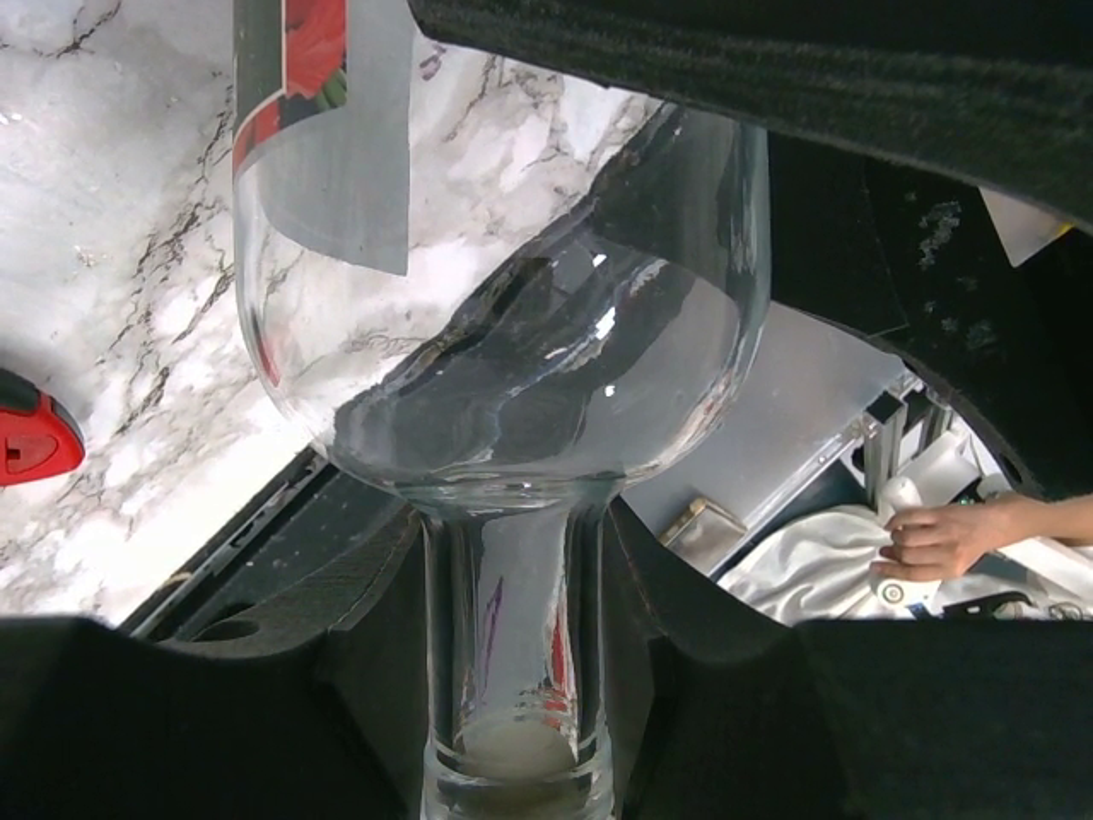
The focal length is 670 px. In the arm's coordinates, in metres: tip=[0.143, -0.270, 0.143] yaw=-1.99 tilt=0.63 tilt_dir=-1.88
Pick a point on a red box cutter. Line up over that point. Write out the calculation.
Red box cutter: at (40, 434)
Where the gripper would land: (301, 246)
Error right in the picture ≈ -0.090 m
Error up in the picture ≈ -0.021 m
Picture right, in the arm's axes = (cos(yaw), sin(yaw)) = (cos(-1.99), sin(-1.99)) = (-0.407, -0.913)
Picture up, in the arm's axes = (-sin(yaw), cos(yaw)) = (0.913, -0.407)
Move = error right * picture right + error up * picture up = -0.090 * (-0.407, -0.913) + (-0.021) * (0.913, -0.407) = (0.017, 0.091) m
Goal = tip + move = (0.143, -0.270) + (0.017, 0.091) = (0.160, -0.179) m
Distance to move = sqrt(0.017^2 + 0.091^2) = 0.093 m
Lined up to begin with (within 0.02 m)? 0.093 >= 0.02, so no
